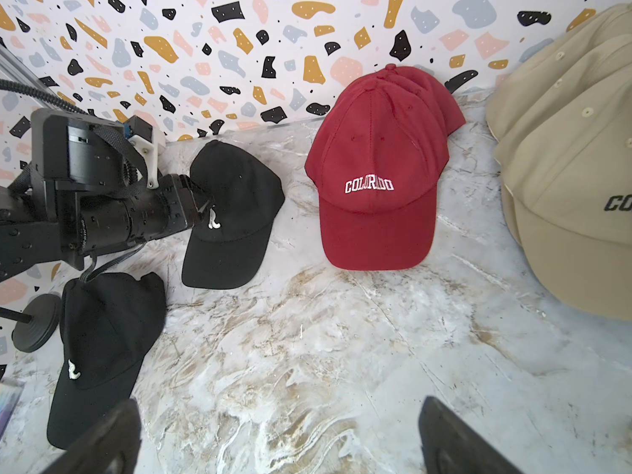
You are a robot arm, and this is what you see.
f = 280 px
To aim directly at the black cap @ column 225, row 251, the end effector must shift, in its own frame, down.
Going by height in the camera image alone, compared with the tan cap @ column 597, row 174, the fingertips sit lower.
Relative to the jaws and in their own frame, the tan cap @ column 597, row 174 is 0.323 m to the right, 0.024 m up and 0.232 m forward.
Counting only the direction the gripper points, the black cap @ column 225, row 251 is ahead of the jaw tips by 0.373 m.
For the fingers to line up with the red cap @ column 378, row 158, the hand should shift 0.129 m to the right.
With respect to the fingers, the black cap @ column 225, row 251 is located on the left.
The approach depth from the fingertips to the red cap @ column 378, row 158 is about 0.334 m.
